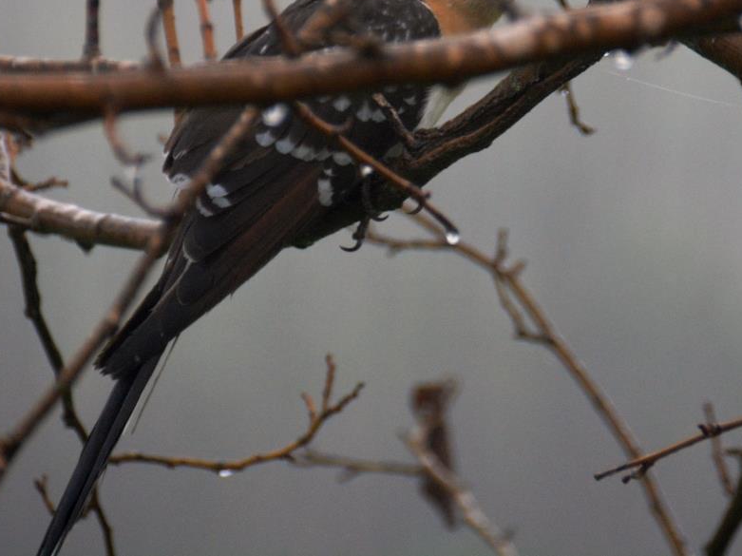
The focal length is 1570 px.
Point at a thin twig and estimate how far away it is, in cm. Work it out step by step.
Location: (271, 455)
Opposite edges: (113, 464), (364, 386)
Size in pixels = √((364 - 113)² + (464 - 386)²) = 263 px
Physical size ≈ 10.8 cm
Depth = focal length · physical size / size in pixels = 1570 · 10.8 / 263 = 64.5 cm
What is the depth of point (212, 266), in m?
0.641
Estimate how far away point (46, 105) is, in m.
0.380
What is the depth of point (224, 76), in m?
0.386
